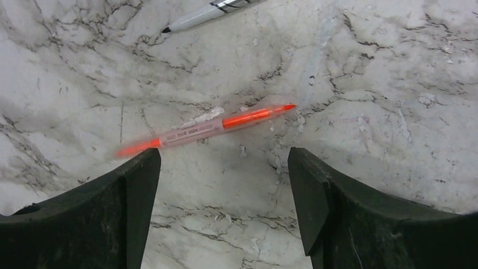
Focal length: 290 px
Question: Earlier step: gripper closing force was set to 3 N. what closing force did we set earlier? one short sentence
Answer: The closing force was set to 3 N.

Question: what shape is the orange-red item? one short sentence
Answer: It's long and thin, tapering to a point at one end.

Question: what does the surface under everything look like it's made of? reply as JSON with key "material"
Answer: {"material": "marble or marble-look stone"}

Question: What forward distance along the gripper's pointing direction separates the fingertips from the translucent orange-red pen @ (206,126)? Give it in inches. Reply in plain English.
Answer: Looks like 1.5 inches.

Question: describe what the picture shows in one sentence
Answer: A wrist camera view of two dark gripper fingers over a grey-veined surface, with a translucent orange-red pen between them and another pen with a dark tip near the top edge.

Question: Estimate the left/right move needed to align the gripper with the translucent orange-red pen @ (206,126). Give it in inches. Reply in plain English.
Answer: 0.6 inches to the left, roughly.

